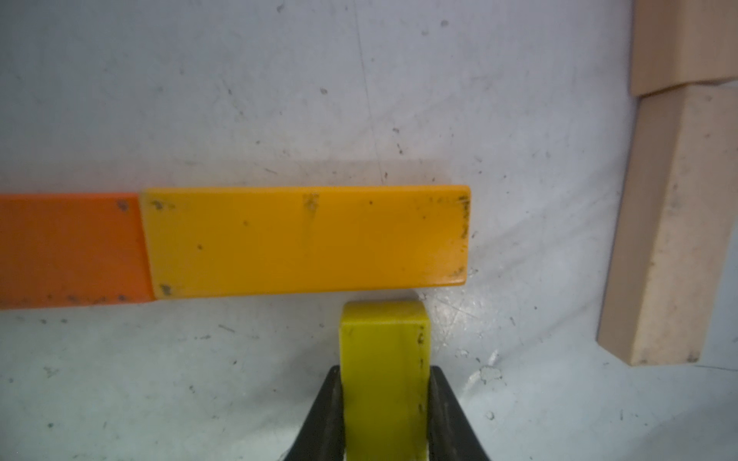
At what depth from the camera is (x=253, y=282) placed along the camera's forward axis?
74 millimetres

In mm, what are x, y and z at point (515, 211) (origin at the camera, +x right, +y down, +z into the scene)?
(46, -7, 90)

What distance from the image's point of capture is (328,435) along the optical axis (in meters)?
0.068

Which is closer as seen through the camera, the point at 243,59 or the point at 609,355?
the point at 243,59

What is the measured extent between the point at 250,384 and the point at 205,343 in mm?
21

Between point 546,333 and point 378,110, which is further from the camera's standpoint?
point 546,333

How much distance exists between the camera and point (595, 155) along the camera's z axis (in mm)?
89

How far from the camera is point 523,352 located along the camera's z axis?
101 mm

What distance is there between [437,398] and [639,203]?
0.299 ft

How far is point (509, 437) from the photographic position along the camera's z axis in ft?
0.355

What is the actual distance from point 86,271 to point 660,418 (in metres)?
0.216

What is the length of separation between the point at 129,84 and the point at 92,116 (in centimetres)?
1.4

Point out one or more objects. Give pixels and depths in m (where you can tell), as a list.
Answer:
- yellow block [383,347]: 0.082 m
- orange block [72,251]

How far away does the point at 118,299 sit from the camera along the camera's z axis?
70 mm

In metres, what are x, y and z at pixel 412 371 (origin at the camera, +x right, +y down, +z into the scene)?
(0.010, 0.042, 0.083)

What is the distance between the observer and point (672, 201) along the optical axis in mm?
81

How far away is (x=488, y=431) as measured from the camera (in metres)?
0.107
